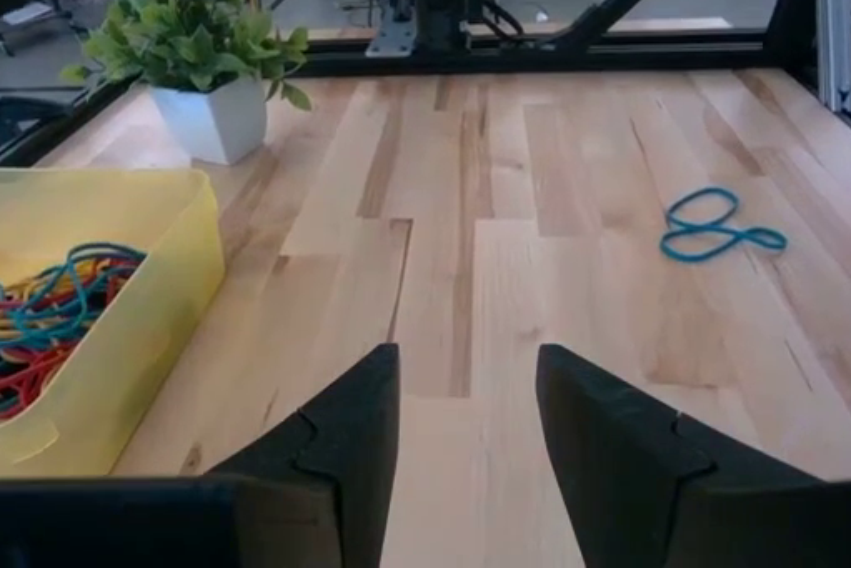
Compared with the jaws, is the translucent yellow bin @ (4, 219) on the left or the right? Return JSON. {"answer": "left"}
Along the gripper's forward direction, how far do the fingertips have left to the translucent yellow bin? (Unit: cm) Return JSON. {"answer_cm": 25}
